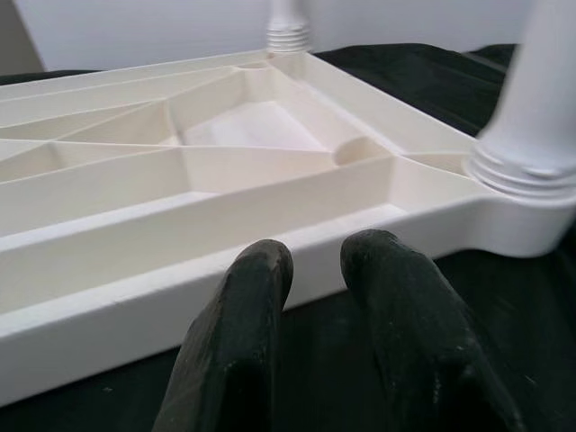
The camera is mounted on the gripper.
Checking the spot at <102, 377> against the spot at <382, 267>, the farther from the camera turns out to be the spot at <102, 377>.
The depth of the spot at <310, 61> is 0.407 metres.
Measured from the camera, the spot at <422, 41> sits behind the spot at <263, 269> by 0.387 metres.
